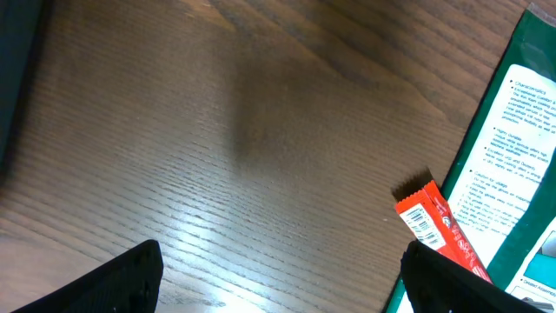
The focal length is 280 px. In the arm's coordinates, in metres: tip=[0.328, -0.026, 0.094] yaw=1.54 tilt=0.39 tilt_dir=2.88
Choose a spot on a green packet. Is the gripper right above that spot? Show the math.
Green packet: pixel (499, 188)
Going straight down, the gripper lands at: (265, 193)
Gap right in the image ≈ 0.163 m
Gap up in the image ≈ 0.006 m
Image right, in the arm's axes = (cos(yaw), sin(yaw)) = (cos(1.54), sin(1.54)) = (0.031, 1.000)
Image up, in the arm's axes = (-sin(yaw), cos(yaw)) = (-1.000, 0.031)
Move = gap right · image right + gap up · image up = 0.163 · (0.031, 1.000) + 0.006 · (-1.000, 0.031) = (-0.001, 0.163) m
Goal = tip + move = (0.328, -0.026) + (-0.001, 0.163) = (0.327, 0.137) m
Distance to move = √((-0.001)² + 0.163²) = 0.163 m
Lined up (within 0.02 m)? 0.163 ≥ 0.02, so no
